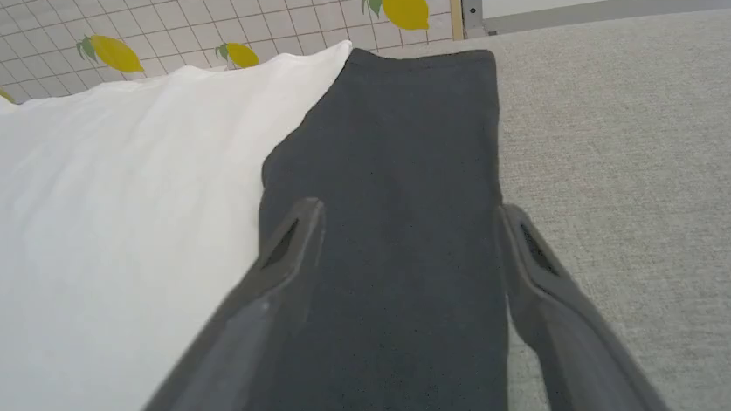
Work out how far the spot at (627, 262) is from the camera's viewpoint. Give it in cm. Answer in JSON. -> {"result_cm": 14.9}
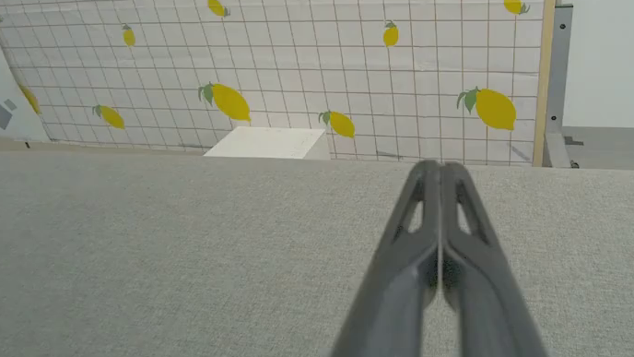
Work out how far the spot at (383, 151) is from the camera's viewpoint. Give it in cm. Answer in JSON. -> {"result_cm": 100.9}
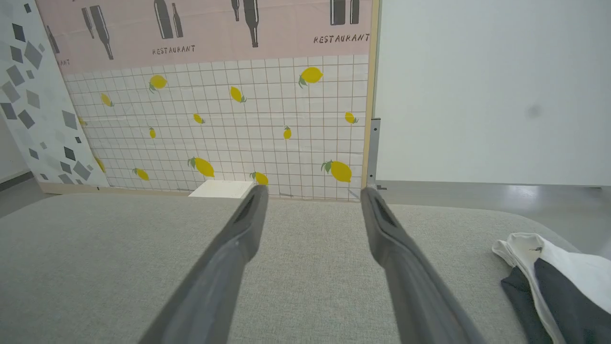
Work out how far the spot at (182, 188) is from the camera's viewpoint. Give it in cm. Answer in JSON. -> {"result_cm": 112.1}
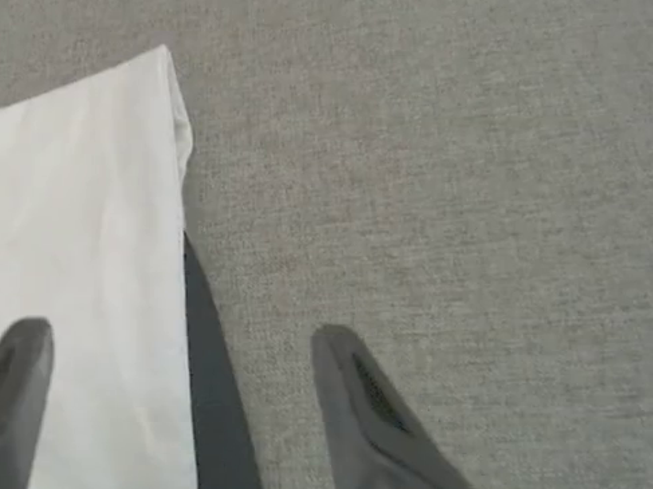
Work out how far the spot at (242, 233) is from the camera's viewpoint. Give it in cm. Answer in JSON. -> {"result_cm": 17.7}
